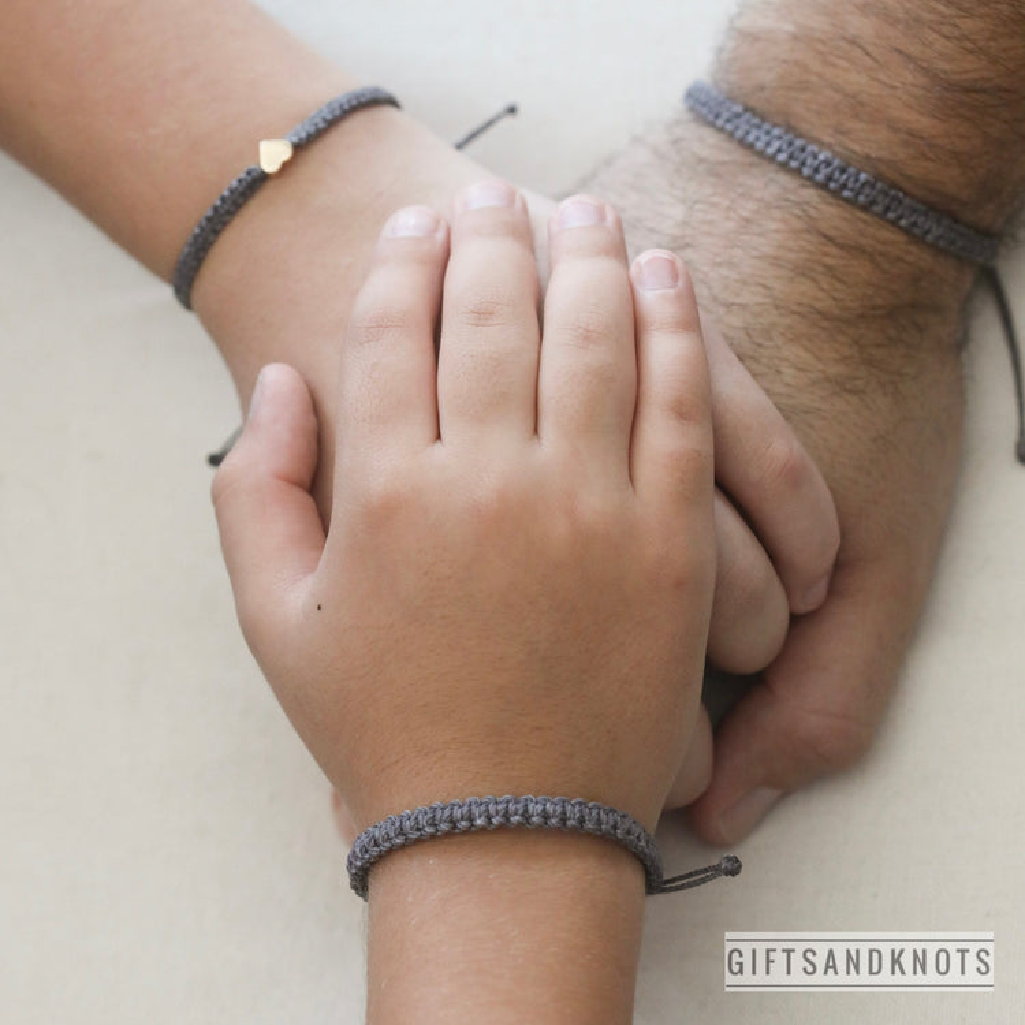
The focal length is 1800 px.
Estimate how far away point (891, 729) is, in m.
0.413
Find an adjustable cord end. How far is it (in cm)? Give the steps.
Location: (701, 875)
Edges: (649, 891), (741, 863)
Apparent span = sqrt((741 - 649)**2 + (891 - 863)**2) = 96 px
Real span ~ 2.0 cm
Distance = focal length * real span / apparent span = 1800 * 2.0 / 96 = 37.5 cm
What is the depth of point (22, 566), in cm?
44.7
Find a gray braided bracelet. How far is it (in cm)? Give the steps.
Location: (528, 820)
Edges: (364, 831), (738, 858)
Apparent span = sqrt((738 - 364)**2 + (858 - 831)**2) = 375 px
Real span ~ 7.2 cm
Distance = focal length * real span / apparent span = 1800 * 7.2 / 375 = 34.6 cm
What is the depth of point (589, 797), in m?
0.349
